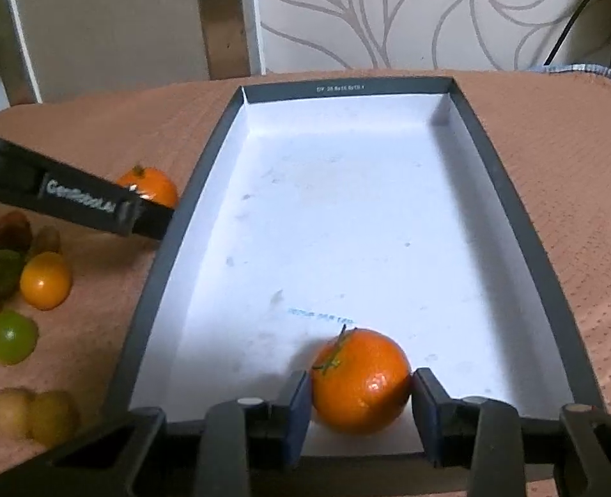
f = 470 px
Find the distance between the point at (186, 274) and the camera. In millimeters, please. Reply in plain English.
Around 239 millimetres.

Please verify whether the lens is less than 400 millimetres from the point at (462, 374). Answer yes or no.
Yes.

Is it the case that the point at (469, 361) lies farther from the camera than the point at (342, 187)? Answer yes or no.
No.

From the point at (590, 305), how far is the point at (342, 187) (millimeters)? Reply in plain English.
Roughly 170 millimetres.

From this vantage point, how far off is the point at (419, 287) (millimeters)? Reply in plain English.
About 232 millimetres.

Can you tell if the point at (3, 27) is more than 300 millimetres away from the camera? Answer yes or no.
Yes.

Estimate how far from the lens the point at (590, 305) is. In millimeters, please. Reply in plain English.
About 211 millimetres from the camera.

